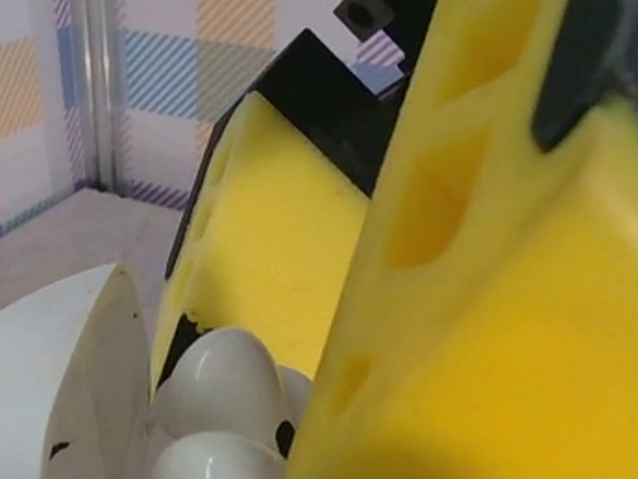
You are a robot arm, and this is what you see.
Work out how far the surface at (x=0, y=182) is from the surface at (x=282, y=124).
~26.6 inches
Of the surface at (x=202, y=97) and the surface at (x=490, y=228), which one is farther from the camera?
The surface at (x=202, y=97) is the farther one.
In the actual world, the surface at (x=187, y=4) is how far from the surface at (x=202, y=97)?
It comes to 3.8 inches.
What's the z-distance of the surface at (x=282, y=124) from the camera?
The camera is 4.9 inches from the surface at (x=282, y=124).
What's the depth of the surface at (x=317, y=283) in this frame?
Somewhere near 4.8 inches.
